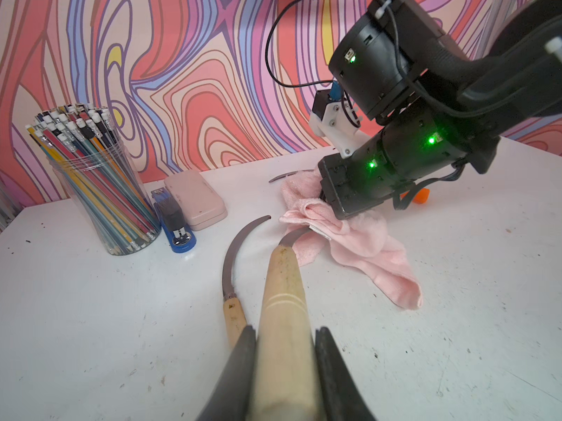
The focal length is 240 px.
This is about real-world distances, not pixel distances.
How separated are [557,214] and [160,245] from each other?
0.63m

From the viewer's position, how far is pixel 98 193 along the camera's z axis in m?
0.31

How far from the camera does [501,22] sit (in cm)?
59.3

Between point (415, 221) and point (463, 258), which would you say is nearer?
point (463, 258)

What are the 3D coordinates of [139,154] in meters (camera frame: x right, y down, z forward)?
(-0.319, -0.119, 0.531)

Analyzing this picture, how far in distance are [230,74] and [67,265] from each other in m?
0.44

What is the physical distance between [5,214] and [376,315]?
715 millimetres

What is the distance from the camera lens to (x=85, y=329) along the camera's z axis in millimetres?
277

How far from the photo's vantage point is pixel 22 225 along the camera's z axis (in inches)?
17.18

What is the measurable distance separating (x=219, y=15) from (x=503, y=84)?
1.617ft

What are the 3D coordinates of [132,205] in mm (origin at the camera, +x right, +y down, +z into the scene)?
(-215, -8, 343)

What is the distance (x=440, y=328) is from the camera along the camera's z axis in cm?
25.2

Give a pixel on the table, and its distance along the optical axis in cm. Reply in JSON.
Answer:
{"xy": [89, 328], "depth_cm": 27.6}

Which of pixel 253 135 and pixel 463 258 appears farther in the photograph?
pixel 253 135

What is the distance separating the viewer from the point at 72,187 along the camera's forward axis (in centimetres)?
29.7

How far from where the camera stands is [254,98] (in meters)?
0.55

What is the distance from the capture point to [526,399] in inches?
8.01

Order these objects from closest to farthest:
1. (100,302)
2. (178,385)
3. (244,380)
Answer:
1. (244,380)
2. (178,385)
3. (100,302)
